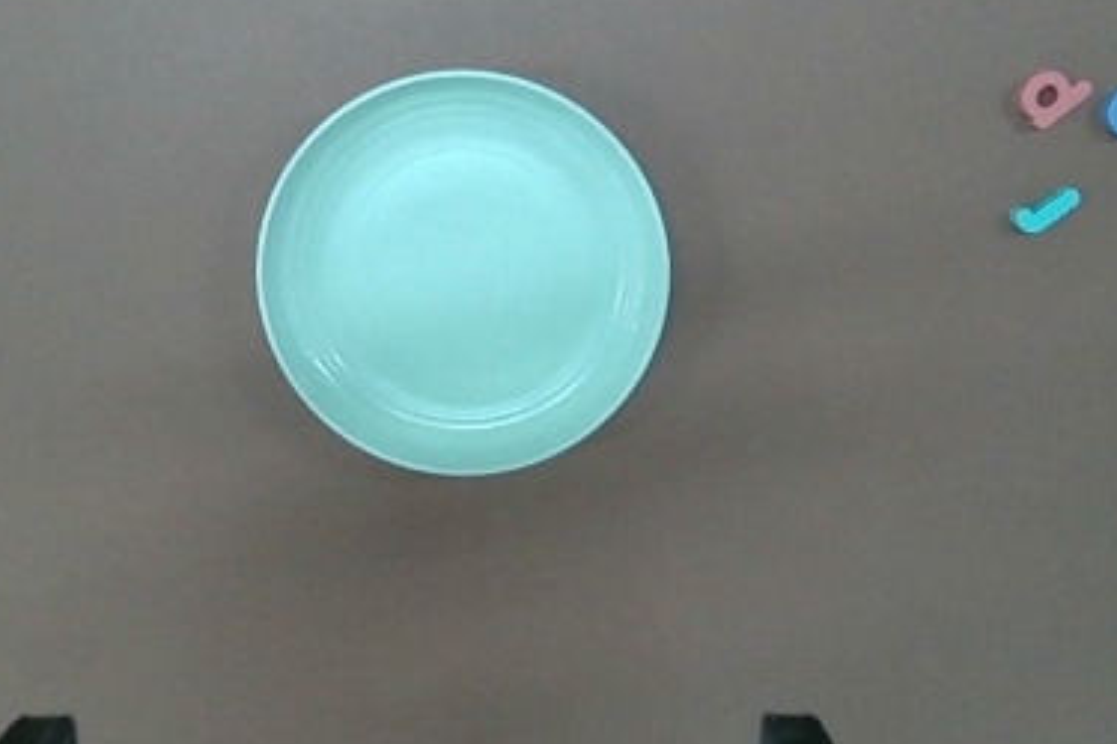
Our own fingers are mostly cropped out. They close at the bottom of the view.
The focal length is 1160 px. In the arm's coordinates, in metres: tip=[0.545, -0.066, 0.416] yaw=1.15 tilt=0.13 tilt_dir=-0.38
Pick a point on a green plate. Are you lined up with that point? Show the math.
Green plate: at (463, 269)
Spot straight below the gripper: (468, 244)
Error right in the image ≈ -0.003 m
Error up in the image ≈ -0.012 m
Image right, in the arm's axes = (cos(yaw), sin(yaw)) = (cos(1.15), sin(1.15)) = (0.408, 0.913)
Image up, in the arm's axes = (-sin(yaw), cos(yaw)) = (-0.913, 0.408)
Move = error right * image right + error up * image up = -0.003 * (0.408, 0.913) + (-0.012) * (-0.913, 0.408) = (0.010, -0.008) m
Target = tip + move = (0.545, -0.066) + (0.010, -0.008) = (0.555, -0.074) m
Distance to move = sqrt(0.010^2 + (-0.008)^2) = 0.013 m
Lined up (within 0.02 m)? 0.013 < 0.02, so yes
